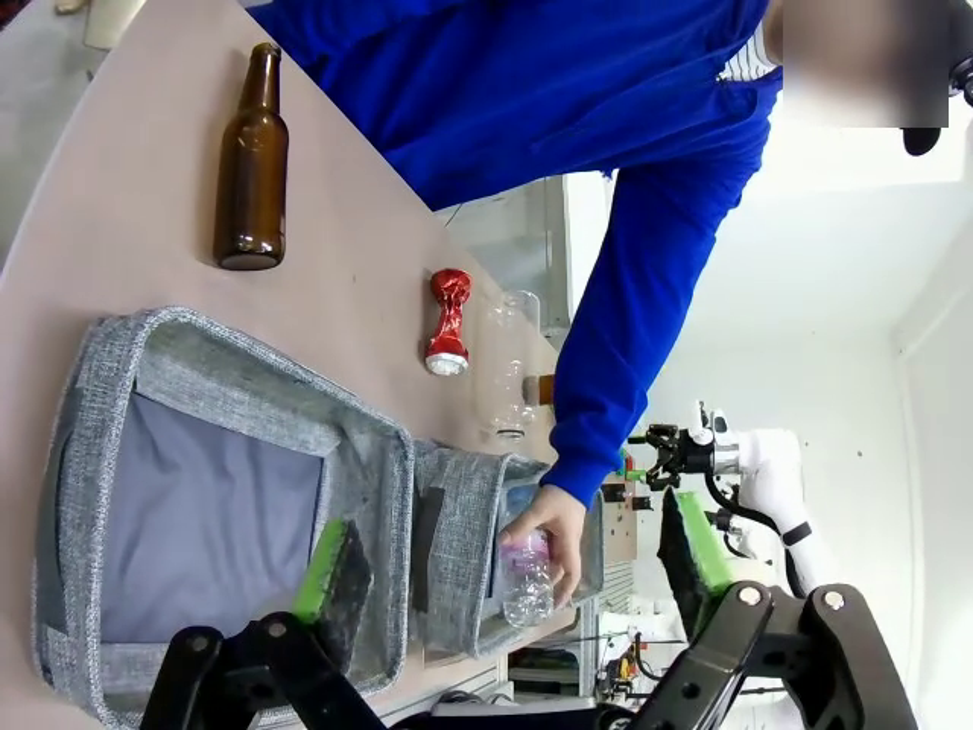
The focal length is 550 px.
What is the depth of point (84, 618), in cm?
18.8
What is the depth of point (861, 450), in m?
3.106
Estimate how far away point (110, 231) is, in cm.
28.7
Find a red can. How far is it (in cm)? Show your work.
Location: (449, 320)
Endpoints: (445, 376), (449, 270)
Size in the image = √((449 - 445)² + (376 - 270)²) = 106 px
Actual size ≈ 13.0 cm
Depth = focal length × actual size / size in the image = 550 × 13.0 / 106 = 67.5 cm
